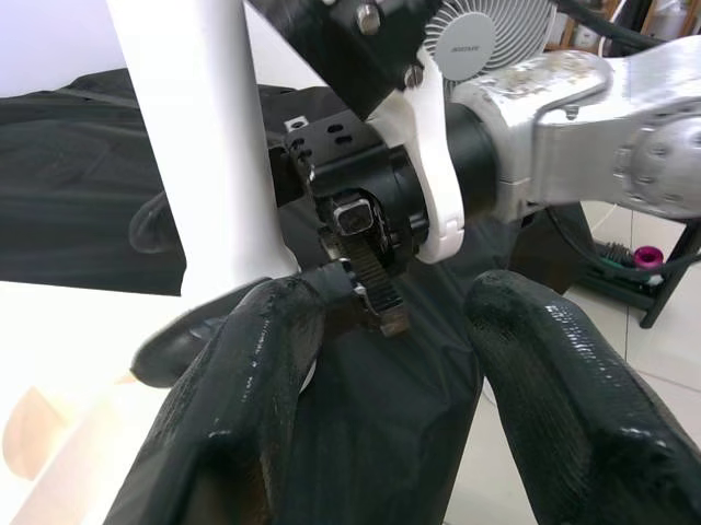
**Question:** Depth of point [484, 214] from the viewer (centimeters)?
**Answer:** 18.6

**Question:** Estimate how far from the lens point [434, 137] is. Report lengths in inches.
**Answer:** 5.7

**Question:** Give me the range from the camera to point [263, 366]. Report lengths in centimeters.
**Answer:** 6.5

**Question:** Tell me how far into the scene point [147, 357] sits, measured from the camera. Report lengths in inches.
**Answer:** 6.4

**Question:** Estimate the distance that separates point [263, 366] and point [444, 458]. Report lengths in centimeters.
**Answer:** 18.0

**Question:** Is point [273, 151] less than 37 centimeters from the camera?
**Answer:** yes

